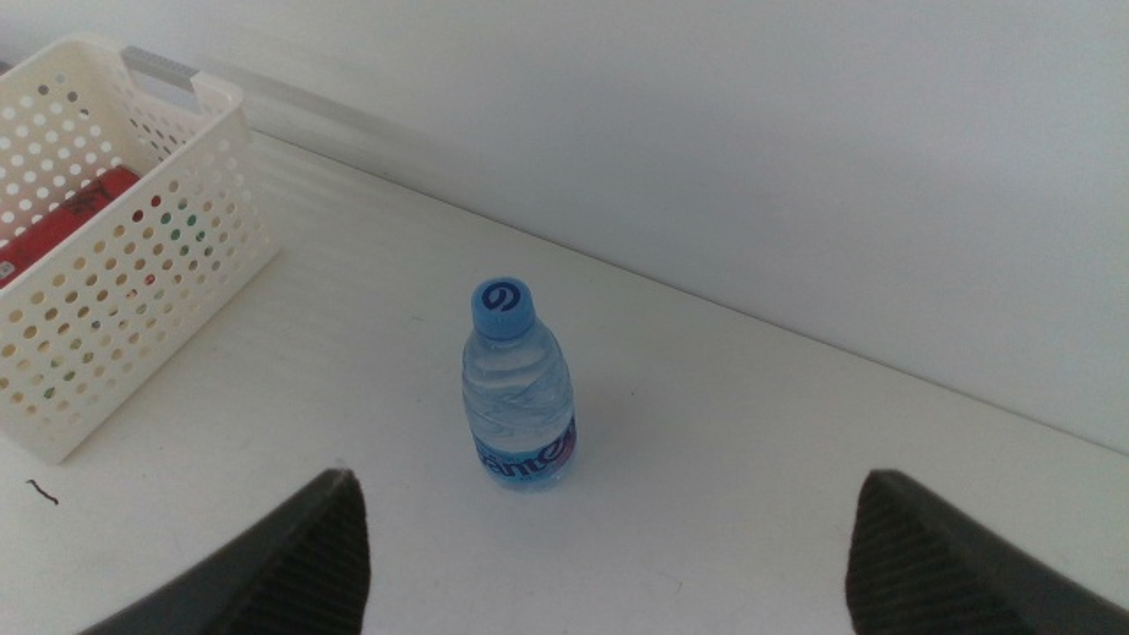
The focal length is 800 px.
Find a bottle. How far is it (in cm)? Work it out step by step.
Location: (515, 369)
Edge pixels: (462, 391), (569, 376)
Span in pixels = √((569 − 462)² + (391 − 376)²) = 108 px
True span ≈ 6.1 cm
Distance = focal length × true span ÷ span in pixels = 800 × 6.1 ÷ 108 = 45.2 cm
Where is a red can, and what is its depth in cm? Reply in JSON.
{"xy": [115, 175], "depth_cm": 66.8}
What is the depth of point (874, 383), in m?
0.563
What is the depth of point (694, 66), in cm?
47.2
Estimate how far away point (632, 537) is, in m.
0.496
